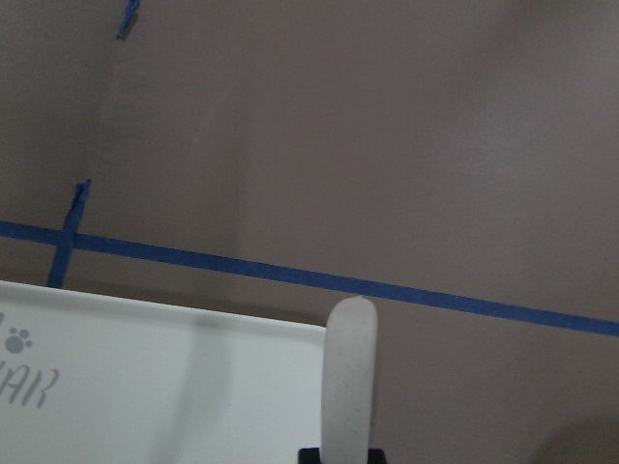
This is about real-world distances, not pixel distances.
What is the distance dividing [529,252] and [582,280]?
0.137 feet

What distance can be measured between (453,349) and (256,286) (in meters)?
0.135

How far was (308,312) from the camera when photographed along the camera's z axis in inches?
11.56

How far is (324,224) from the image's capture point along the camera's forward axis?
30.5cm

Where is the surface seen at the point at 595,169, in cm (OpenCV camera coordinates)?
(20.8, -4.8, 32.7)

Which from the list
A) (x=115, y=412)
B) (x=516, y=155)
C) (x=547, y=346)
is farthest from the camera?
(x=516, y=155)

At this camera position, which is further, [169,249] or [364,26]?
[364,26]

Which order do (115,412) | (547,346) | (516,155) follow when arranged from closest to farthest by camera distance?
(115,412) < (547,346) < (516,155)

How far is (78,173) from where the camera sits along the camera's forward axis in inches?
11.77

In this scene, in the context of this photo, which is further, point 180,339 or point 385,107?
point 385,107

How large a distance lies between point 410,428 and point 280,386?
0.087 m

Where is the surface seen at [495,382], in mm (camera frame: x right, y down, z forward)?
(122, 97, 294)

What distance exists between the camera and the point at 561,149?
1.078 feet

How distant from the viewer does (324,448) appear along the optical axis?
5.67 inches

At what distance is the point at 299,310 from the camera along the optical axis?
0.962 ft

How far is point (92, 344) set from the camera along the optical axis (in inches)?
10.91

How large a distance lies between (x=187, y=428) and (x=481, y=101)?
30.0 cm

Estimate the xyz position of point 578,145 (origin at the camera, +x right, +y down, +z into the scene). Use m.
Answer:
(0.198, -0.066, 0.330)

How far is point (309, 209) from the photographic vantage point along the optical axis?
0.306 metres

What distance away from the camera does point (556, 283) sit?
310mm

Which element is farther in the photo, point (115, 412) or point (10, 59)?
point (10, 59)

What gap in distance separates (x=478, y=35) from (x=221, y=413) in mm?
325

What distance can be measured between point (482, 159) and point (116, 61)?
10.54 inches
